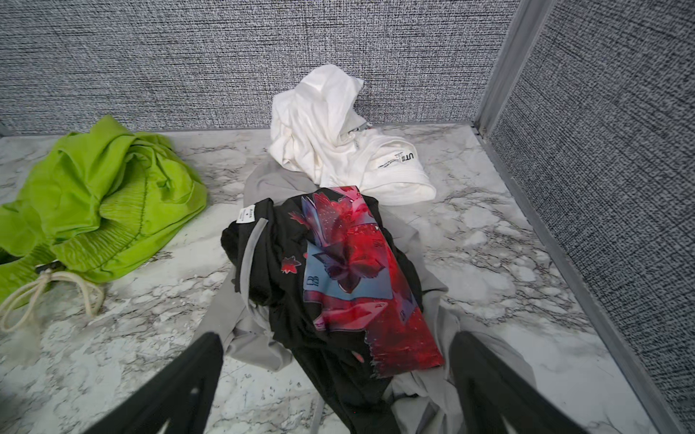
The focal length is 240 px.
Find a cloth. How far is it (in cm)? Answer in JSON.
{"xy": [319, 147], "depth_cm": 39.2}
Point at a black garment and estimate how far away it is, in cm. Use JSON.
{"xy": [344, 380], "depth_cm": 23.7}
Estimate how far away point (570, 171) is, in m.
0.391
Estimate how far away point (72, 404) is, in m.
0.256
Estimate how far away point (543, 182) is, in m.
0.444
